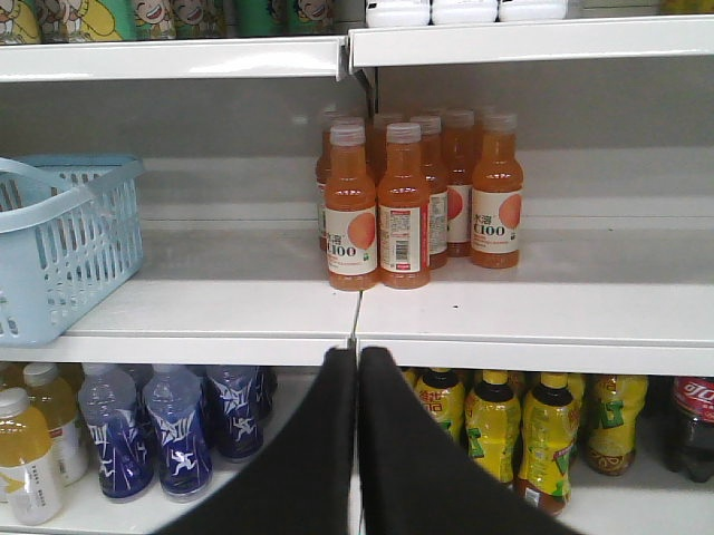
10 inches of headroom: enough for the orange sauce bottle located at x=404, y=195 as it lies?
Yes.
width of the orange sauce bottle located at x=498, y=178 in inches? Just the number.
2.3
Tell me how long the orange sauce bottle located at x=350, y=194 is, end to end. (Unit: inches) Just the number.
7.9
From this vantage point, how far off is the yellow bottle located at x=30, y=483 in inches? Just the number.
27.9
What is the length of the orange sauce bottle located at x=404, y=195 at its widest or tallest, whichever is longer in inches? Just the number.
7.8
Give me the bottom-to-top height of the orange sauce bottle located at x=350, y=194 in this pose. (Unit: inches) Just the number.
7.5
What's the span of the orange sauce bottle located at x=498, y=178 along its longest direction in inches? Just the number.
7.7
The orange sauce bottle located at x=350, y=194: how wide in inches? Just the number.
2.3
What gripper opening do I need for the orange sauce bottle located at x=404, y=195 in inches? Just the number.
2.2
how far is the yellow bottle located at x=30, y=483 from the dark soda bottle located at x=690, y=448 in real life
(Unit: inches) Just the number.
34.0
